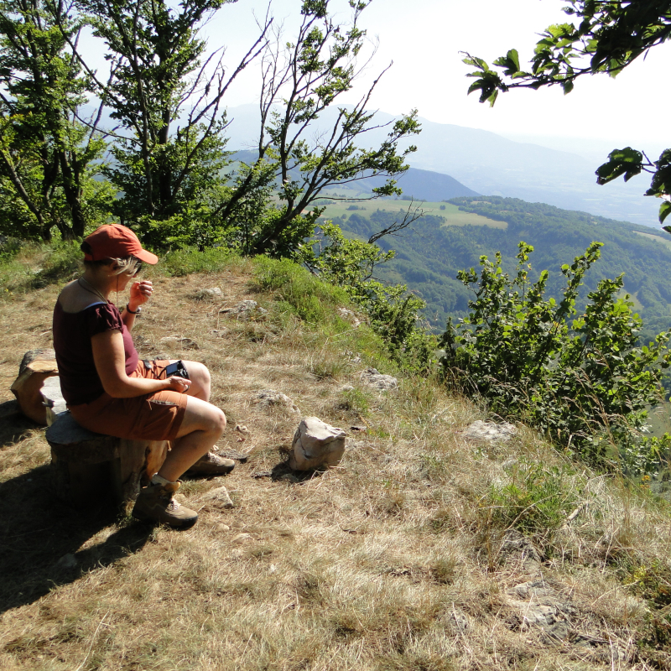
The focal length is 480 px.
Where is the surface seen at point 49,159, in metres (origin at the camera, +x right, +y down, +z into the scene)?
(-8.44, -5.18, 14.10)

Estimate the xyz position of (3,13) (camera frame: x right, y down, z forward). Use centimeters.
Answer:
(-790, -766, 1139)

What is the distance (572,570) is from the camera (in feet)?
8.29

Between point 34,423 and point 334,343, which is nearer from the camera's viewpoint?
point 34,423

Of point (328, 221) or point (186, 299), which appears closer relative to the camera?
point (186, 299)

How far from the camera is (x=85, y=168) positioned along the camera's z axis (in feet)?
47.1

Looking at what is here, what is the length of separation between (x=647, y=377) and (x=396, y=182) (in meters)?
9.57

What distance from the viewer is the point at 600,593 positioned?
236 centimetres

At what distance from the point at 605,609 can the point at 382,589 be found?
3.45 ft

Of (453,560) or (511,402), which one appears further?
(511,402)

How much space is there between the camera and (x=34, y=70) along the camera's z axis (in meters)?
11.0

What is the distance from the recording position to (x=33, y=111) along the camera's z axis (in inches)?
436

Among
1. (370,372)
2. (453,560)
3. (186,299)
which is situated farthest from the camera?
(186,299)

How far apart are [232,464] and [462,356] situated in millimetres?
4397

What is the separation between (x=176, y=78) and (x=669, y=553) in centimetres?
1241

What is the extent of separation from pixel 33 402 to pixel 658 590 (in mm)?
4211

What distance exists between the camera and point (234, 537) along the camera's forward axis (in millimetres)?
2803

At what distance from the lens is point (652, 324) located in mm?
77812

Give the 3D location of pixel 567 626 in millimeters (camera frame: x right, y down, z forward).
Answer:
(1071, 1346, 2209)

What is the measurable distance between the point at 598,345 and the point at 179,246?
8.14 meters

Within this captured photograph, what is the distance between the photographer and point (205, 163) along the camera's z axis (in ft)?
40.9

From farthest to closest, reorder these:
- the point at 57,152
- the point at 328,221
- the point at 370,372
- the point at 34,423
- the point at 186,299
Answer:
the point at 328,221
the point at 57,152
the point at 186,299
the point at 370,372
the point at 34,423

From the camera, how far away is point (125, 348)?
2.69 m
